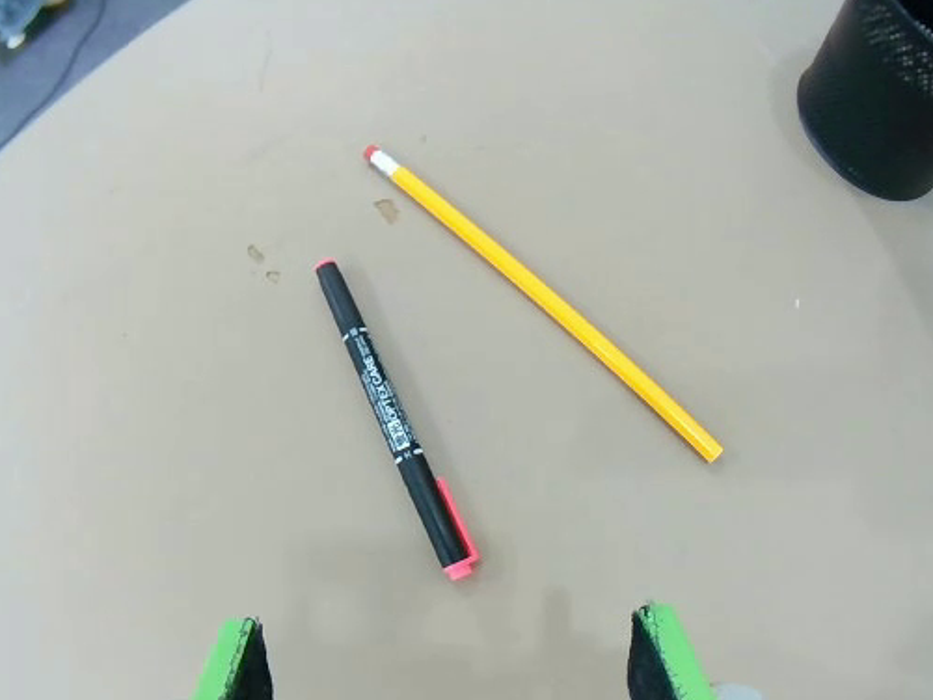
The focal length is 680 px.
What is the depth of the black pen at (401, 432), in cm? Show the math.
Physical span ≈ 13.3 cm
Edge pixels: (326, 262), (465, 577)
Span in pixels = √((465 - 326)² + (577 - 262)²) = 344 px
Depth = focal length · physical span / span in pixels = 680 · 13.3 / 344 = 26.3 cm
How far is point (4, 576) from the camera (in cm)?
27.7
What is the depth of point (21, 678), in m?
0.271
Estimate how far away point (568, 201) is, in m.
0.257
